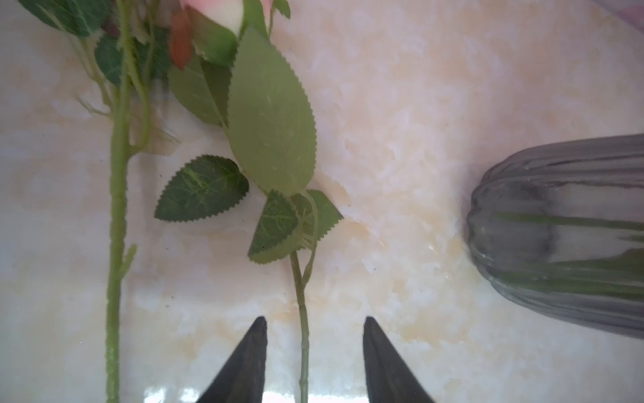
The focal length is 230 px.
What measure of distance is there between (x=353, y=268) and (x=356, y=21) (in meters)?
0.15

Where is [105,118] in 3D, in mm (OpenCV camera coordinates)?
(-109, -41, 118)

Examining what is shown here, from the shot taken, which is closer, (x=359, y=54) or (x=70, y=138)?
(x=70, y=138)

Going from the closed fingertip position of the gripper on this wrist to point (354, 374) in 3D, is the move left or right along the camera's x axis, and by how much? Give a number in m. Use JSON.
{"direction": "right", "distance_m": 0.026}

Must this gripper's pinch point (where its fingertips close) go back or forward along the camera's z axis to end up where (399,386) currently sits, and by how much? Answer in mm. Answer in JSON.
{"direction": "back", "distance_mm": 33}

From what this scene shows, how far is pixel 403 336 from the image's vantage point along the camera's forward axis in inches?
5.85

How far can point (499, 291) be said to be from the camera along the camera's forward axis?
153 mm

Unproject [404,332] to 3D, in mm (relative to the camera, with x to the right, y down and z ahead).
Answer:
(60, 81, 149)

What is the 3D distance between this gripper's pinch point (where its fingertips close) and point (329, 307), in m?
0.05

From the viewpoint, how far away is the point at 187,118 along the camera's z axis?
12.7cm

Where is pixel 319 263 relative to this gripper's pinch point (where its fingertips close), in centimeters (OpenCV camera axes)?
(0.4, -1.5, 4.5)

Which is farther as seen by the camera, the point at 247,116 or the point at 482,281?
the point at 482,281

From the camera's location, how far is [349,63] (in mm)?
150

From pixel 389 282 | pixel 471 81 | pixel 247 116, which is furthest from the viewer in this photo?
pixel 471 81

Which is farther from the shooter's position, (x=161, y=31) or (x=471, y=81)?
(x=471, y=81)

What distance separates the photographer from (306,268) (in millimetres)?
137

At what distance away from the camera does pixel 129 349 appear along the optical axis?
0.11m

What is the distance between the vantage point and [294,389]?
131 mm

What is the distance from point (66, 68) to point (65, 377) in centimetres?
14.4

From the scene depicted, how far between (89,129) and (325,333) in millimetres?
166

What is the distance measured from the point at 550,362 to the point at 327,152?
0.23 m

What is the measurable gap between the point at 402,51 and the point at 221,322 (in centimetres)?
20.2

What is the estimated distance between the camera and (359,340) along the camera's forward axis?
14.2 cm

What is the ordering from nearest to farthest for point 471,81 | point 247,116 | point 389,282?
point 247,116 → point 389,282 → point 471,81

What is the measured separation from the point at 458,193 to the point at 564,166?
2.16 inches

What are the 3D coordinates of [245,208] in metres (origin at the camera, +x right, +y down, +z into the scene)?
(-0.040, 0.004, 0.131)

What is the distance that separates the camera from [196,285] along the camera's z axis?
0.12 meters
